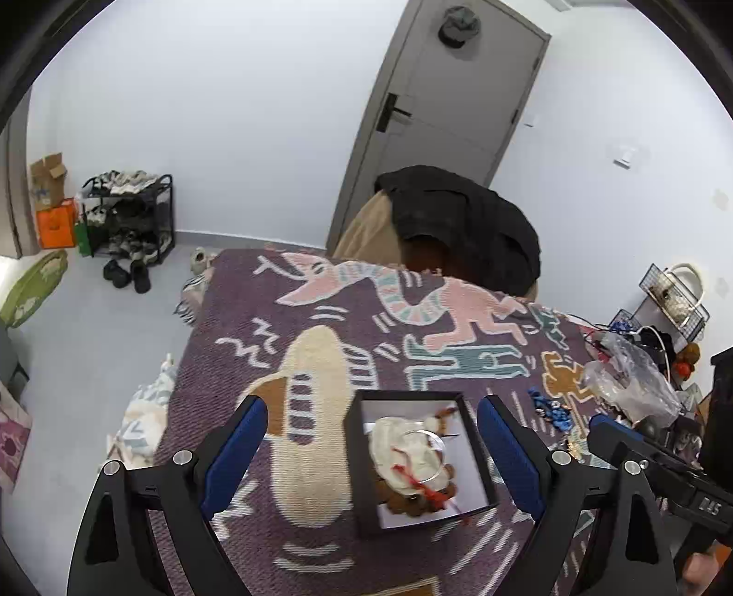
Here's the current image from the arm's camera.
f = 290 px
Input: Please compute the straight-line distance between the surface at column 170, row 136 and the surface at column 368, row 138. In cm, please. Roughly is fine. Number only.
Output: 113
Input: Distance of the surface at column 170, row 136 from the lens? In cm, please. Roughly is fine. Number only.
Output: 112
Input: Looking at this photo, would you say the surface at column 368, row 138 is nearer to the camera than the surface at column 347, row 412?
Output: No.
